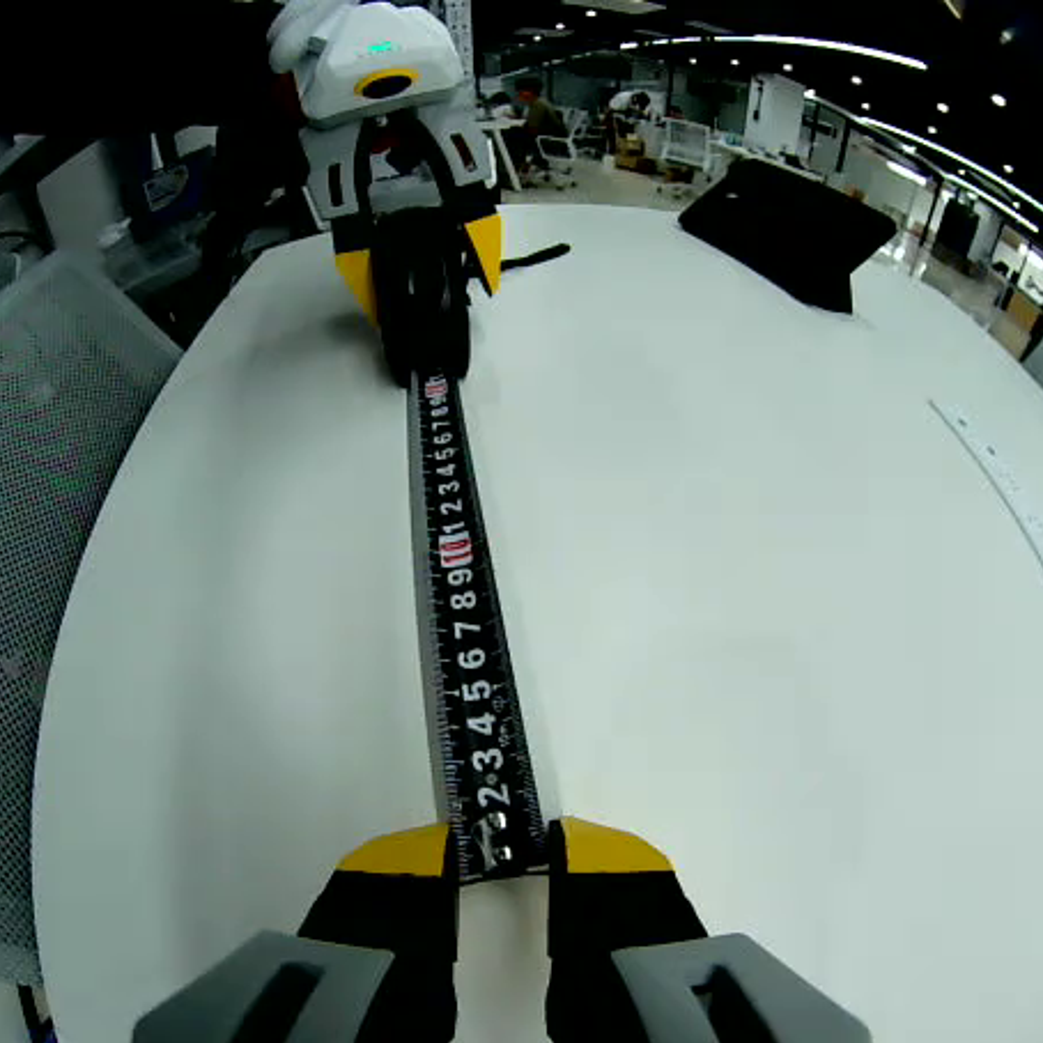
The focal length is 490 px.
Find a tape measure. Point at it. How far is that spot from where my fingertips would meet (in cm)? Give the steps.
Where the fingertips would meet: at (518, 806), depth ≈ 12.5 cm
Tape measure: at (478, 729), depth ≈ 13.1 cm
Ahead = object depth - fingertip depth = 13.1 - 12.5 = 0.6 cm
Right of the fingertips ≈ -1.1 cm
Down from the fingertips ≈ -2.1 cm
Total distance = √(ahead² + right² + down²) = √(0.6² + (-1.1)² + (-2.1)²) = 2.4 cm
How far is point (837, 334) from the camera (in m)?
0.280
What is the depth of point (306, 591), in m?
0.168
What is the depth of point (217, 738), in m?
0.138
